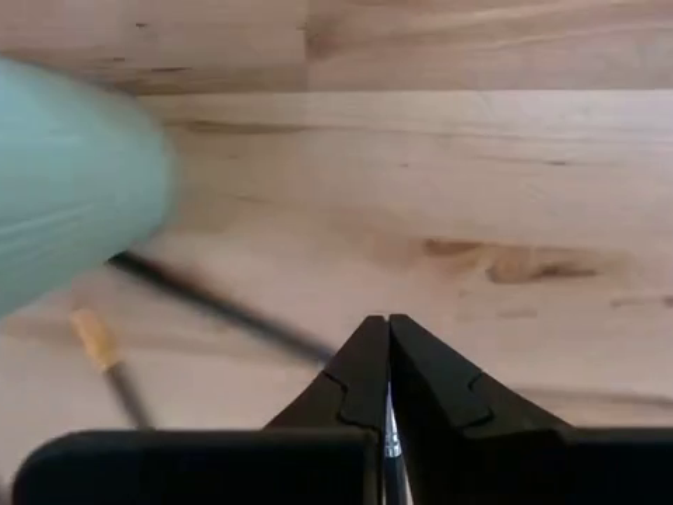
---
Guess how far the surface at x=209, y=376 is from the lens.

180mm

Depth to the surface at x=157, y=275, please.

172mm

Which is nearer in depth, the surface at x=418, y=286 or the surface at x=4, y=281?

The surface at x=4, y=281

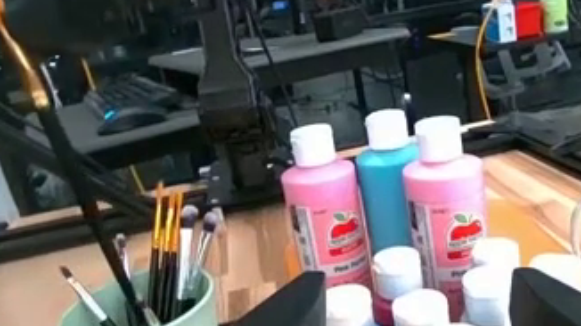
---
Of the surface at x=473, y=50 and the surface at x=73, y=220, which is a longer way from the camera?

The surface at x=473, y=50

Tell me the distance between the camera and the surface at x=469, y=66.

2690mm

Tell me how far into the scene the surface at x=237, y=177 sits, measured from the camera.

770mm

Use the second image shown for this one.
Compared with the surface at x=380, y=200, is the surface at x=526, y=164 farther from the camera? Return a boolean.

True

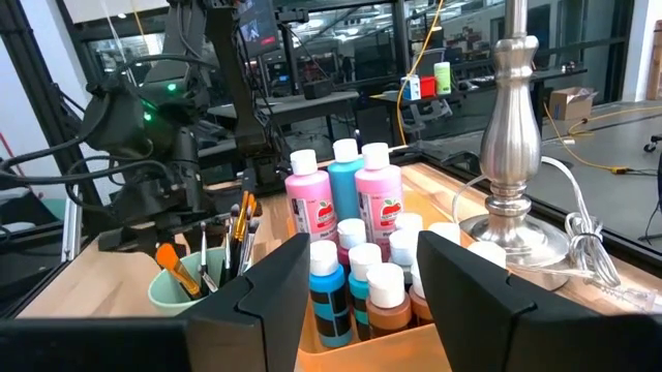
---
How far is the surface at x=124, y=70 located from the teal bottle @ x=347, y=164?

261mm

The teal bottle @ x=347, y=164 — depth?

386mm

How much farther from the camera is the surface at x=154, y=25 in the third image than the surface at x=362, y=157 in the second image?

2943mm

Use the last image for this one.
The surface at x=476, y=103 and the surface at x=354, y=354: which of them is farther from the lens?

The surface at x=476, y=103

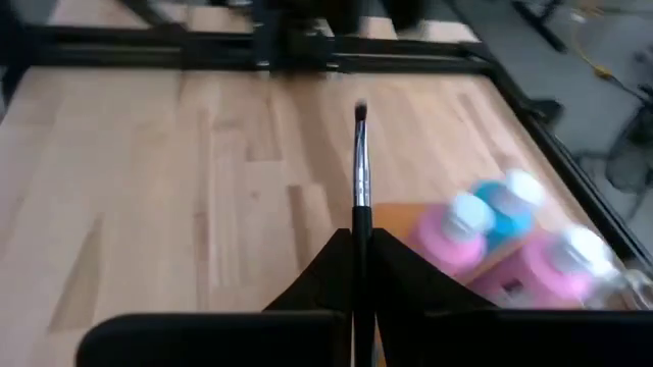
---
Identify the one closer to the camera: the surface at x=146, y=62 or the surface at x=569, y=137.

The surface at x=146, y=62

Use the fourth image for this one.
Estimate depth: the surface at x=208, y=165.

400mm

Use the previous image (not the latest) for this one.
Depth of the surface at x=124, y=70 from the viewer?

356mm

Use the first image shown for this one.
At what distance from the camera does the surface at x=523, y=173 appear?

129mm

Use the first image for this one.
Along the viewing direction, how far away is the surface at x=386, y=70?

132mm

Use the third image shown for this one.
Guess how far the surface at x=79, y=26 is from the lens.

3193mm

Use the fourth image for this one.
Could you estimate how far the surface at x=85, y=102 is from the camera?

429mm

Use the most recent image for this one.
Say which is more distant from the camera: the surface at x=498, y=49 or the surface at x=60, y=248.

The surface at x=498, y=49

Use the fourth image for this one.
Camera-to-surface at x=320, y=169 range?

425mm

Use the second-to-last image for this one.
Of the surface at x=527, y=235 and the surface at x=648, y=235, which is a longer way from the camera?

The surface at x=648, y=235

